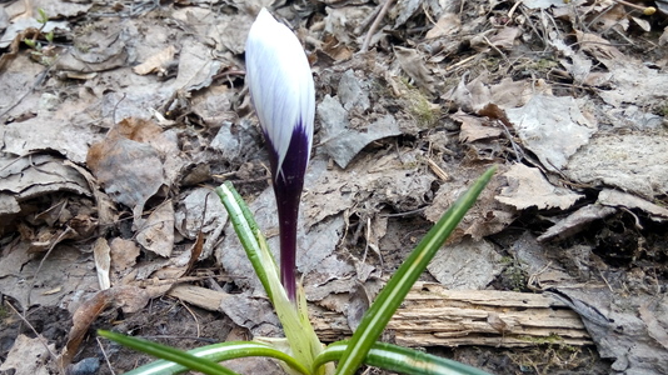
the piece of wood at pixel (x=448, y=316) breadth (cm): 1.7
the decaying leaf at pixel (x=130, y=163) span across (cm): 3.8
the crocus flower tip-to-tip length (cm): 7.6
